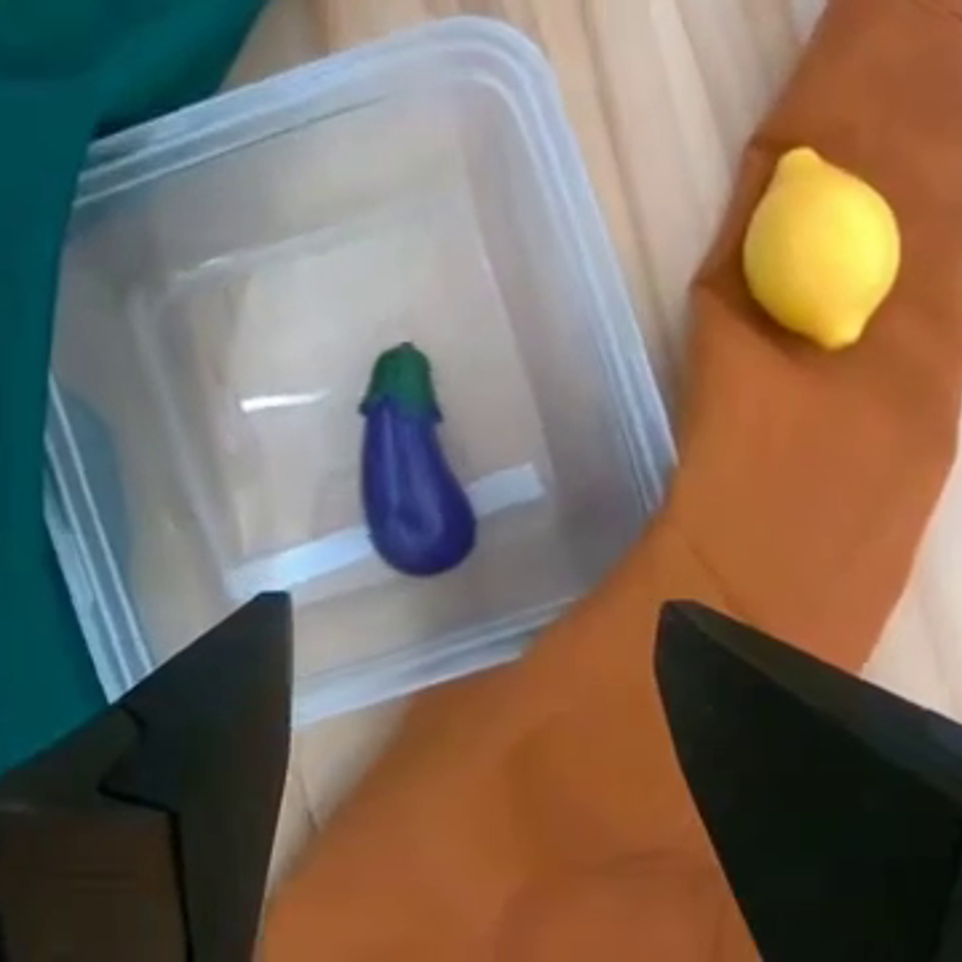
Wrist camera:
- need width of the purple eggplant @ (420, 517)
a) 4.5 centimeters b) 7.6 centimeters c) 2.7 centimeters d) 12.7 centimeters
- c) 2.7 centimeters
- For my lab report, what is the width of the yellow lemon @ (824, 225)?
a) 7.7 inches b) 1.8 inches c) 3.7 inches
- b) 1.8 inches
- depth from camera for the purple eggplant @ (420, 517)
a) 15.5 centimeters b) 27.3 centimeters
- b) 27.3 centimeters
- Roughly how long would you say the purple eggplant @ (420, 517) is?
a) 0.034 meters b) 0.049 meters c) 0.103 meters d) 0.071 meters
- d) 0.071 meters
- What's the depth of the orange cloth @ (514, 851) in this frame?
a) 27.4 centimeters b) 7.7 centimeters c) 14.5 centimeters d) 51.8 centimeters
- a) 27.4 centimeters
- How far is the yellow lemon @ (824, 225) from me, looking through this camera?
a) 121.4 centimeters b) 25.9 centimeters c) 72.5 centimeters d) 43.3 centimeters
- b) 25.9 centimeters
